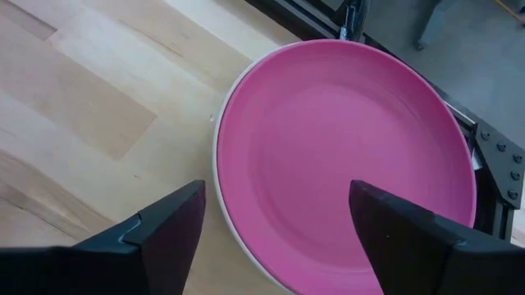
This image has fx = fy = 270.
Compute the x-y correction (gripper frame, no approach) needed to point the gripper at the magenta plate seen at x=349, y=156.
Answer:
61 millimetres right, 28 millimetres down
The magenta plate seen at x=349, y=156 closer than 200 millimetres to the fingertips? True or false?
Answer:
true
